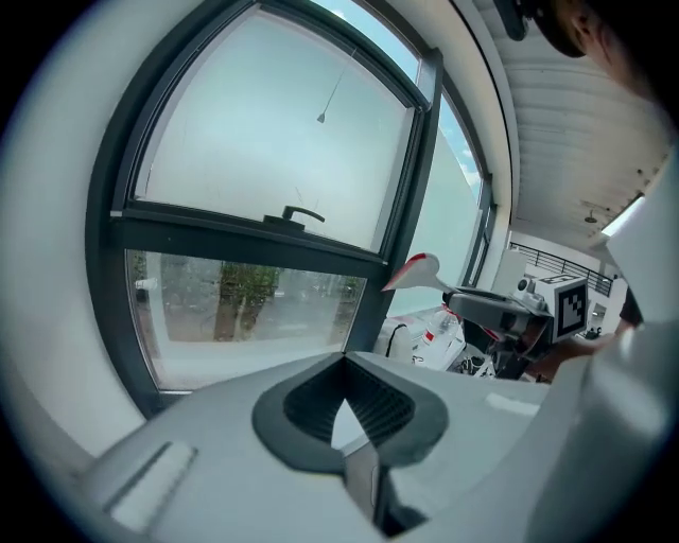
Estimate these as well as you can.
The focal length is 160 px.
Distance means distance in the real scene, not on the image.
From pixel (285, 222) to pixel (244, 314) it is 34 centimeters.
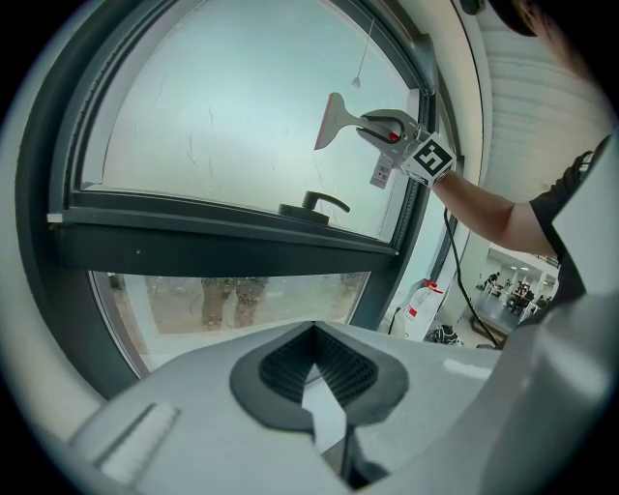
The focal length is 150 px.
From pixel (206, 134) to pixel (276, 175) it is 14 centimeters.
